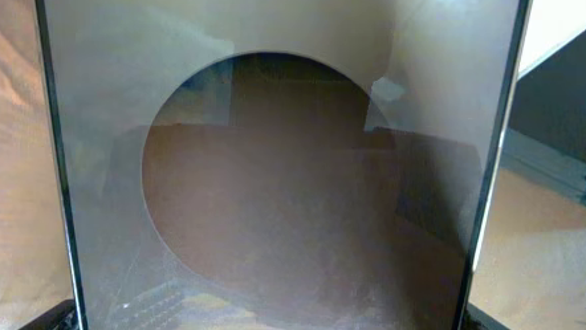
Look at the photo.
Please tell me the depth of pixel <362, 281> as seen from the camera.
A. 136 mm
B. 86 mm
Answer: B. 86 mm
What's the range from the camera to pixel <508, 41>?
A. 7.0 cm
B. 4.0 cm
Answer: A. 7.0 cm
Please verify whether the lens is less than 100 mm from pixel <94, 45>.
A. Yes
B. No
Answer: A. Yes
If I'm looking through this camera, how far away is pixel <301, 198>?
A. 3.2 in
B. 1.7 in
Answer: A. 3.2 in
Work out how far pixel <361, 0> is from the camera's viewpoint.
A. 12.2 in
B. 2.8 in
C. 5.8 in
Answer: B. 2.8 in
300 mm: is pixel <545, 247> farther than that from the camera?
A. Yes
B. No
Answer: A. Yes
